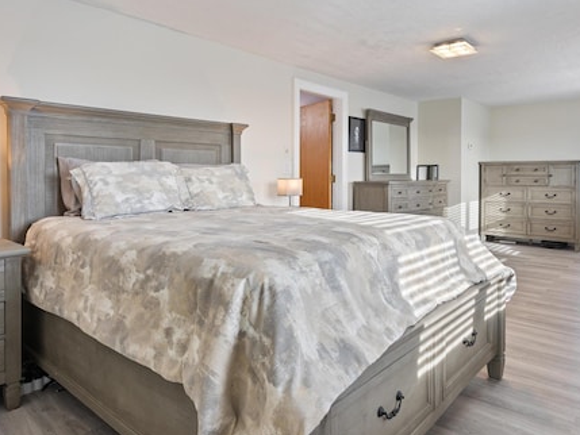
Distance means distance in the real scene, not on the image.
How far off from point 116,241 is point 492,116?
710cm

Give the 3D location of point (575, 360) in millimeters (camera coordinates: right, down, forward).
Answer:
(1739, 865, 2465)

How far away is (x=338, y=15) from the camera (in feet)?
10.2

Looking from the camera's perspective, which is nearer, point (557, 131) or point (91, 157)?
point (91, 157)

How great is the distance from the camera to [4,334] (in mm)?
2186

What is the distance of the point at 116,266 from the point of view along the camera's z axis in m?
1.72

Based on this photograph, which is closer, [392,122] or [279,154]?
[279,154]

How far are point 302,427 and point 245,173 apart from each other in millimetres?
2663

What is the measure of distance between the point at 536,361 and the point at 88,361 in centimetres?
244

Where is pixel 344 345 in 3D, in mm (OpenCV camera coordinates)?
(166, 382, 1264)

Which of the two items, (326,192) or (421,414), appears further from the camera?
(326,192)

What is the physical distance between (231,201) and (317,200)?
239 cm

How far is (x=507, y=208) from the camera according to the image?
6587 millimetres

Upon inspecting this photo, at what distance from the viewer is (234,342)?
1.21 meters

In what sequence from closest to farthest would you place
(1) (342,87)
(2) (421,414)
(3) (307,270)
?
(3) (307,270), (2) (421,414), (1) (342,87)

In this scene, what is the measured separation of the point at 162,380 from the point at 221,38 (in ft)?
9.98

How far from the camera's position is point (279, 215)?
259cm

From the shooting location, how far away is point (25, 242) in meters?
2.62

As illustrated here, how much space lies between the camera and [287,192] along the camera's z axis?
4140 millimetres

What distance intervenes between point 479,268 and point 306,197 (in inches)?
140

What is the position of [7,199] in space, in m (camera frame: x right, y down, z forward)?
(-1.74, -0.12, 2.70)

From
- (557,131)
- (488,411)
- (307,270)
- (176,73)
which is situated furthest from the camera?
(557,131)

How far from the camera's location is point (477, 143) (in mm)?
6776
